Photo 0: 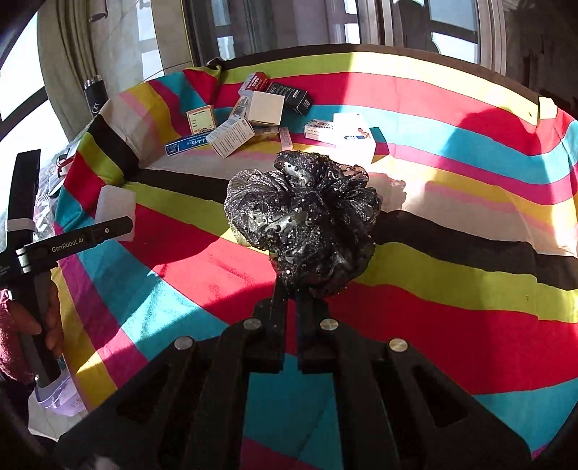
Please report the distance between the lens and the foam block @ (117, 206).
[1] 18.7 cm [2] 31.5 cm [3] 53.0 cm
1
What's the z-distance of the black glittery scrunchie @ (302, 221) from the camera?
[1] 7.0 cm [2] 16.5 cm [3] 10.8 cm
3
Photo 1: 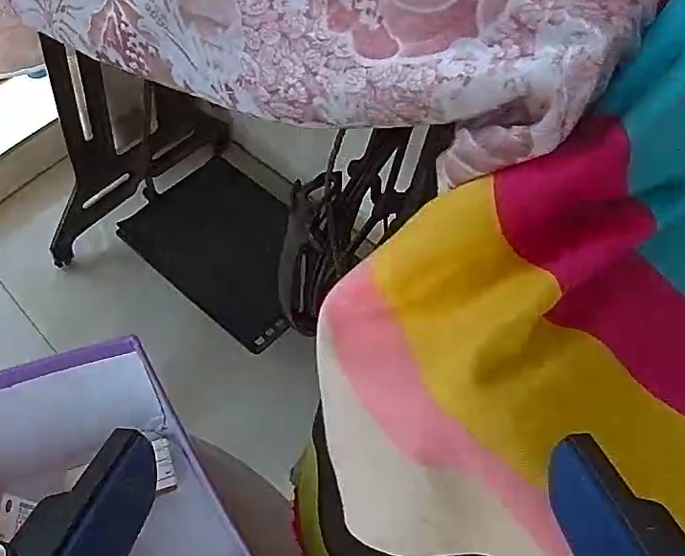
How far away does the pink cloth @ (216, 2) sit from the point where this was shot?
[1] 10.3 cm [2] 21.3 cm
2
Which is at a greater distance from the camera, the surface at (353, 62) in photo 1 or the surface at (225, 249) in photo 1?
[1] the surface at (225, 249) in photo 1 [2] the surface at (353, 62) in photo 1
1
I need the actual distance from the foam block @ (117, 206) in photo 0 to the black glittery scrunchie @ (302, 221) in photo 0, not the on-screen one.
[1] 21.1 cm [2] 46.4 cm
1
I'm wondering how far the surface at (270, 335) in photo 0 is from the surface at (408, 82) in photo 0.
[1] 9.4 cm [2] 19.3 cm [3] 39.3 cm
3
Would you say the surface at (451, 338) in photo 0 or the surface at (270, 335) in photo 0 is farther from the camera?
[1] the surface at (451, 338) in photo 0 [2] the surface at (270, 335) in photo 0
1
